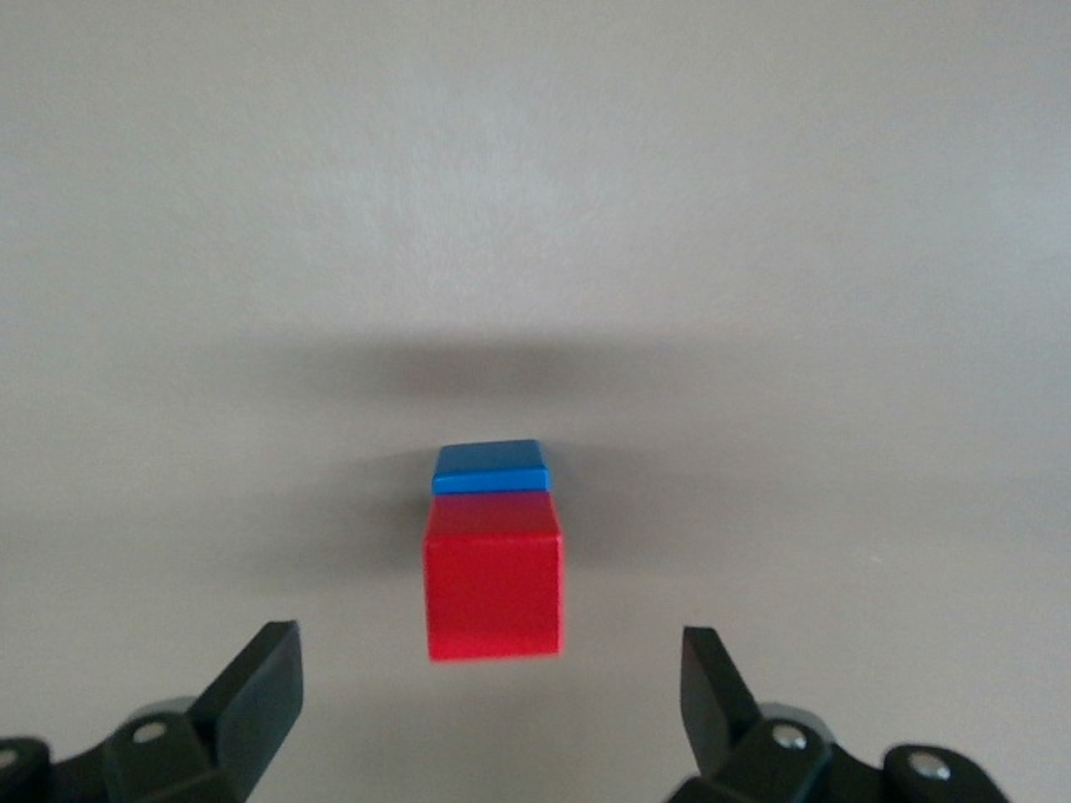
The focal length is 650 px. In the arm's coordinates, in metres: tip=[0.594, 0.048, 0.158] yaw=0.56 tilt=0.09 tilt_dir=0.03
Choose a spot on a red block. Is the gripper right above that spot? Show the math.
Red block: at (492, 574)
Going straight down, the gripper lands at: (492, 544)
Error right in the picture: about -0.001 m
Error up in the picture: about -0.011 m
Picture right, in the arm's axes = (cos(yaw), sin(yaw)) = (cos(0.56), sin(0.56)) = (0.847, 0.531)
Picture up, in the arm's axes = (-sin(yaw), cos(yaw)) = (-0.531, 0.847)
Move = error right * picture right + error up * picture up = -0.001 * (0.847, 0.531) + (-0.011) * (-0.531, 0.847) = (0.005, -0.010) m
New position = tip + move = (0.594, 0.048) + (0.005, -0.010) = (0.599, 0.038) m
Distance to move = sqrt(0.005^2 + (-0.010)^2) = 0.011 m
Lined up (within 0.02 m)? 0.011 < 0.02, so yes
